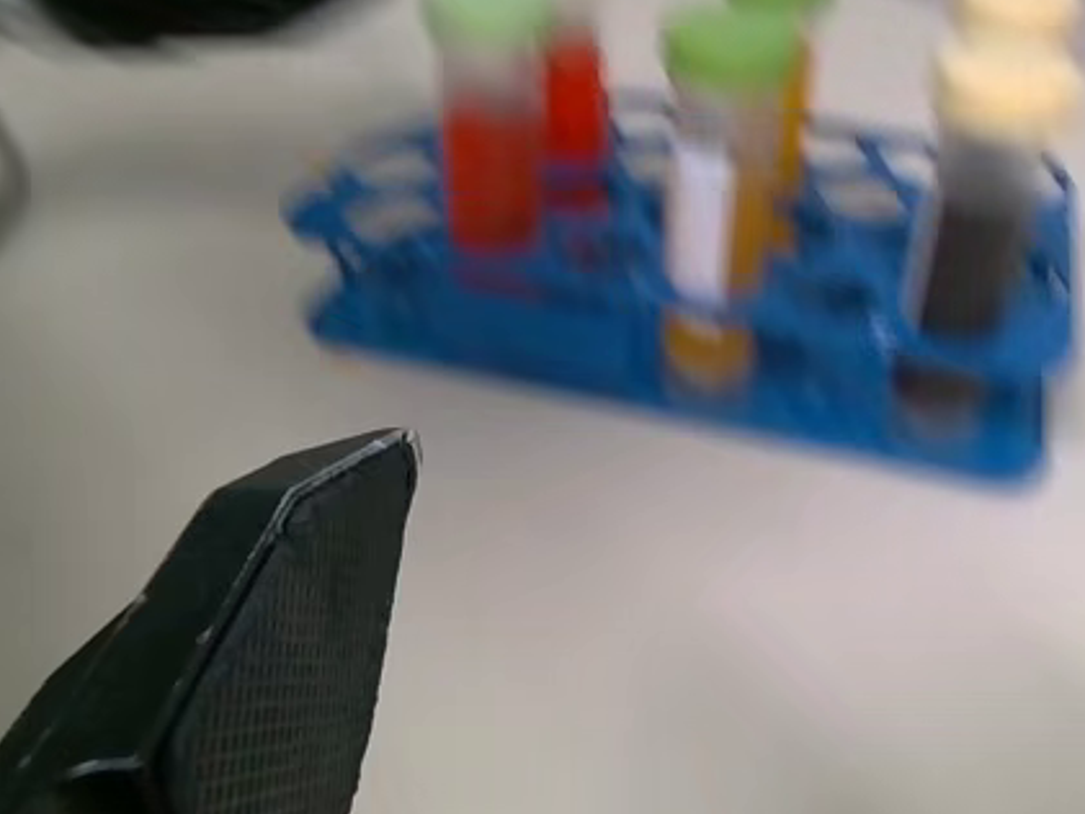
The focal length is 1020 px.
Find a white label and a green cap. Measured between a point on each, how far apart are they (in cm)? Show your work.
White label: pixel (704, 176), depth ≈ 25.6 cm
Green cap: pixel (717, 47), depth ≈ 23.6 cm
Offset across the image ≈ 2.6 cm
Depth offset = 25.6 − 23.6 = 2.0 cm
Distance = √(offset across the image² + depth offset²) = √(2.6² + 2.0²) = 3.3 cm
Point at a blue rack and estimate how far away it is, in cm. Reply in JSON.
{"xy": [807, 395], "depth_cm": 30.5}
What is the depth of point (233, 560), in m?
0.07
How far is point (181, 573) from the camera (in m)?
0.07
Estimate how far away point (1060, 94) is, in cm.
21.9
